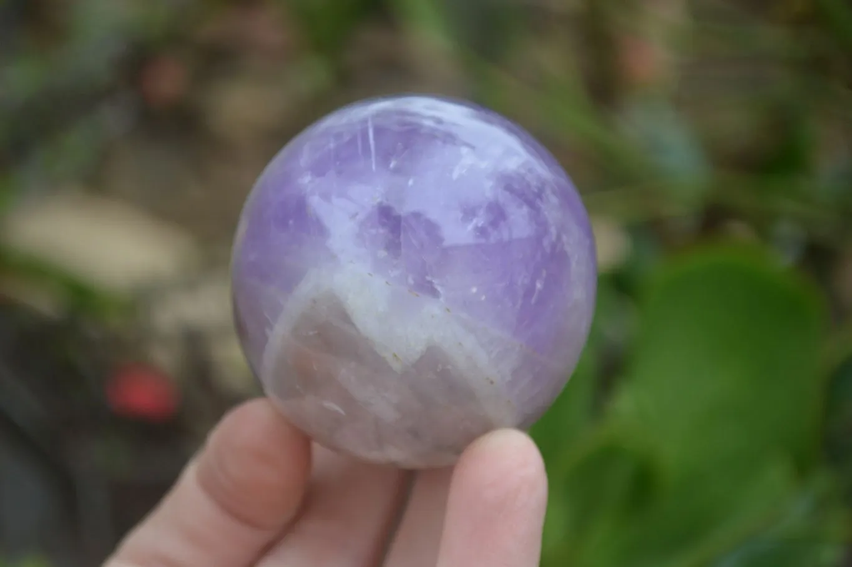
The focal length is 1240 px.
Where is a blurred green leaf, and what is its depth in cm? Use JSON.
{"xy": [728, 361], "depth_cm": 33.5}
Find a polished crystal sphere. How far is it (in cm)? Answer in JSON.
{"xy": [411, 280], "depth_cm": 21.3}
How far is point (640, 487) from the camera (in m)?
0.333
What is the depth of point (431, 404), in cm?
21.8
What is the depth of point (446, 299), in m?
0.214
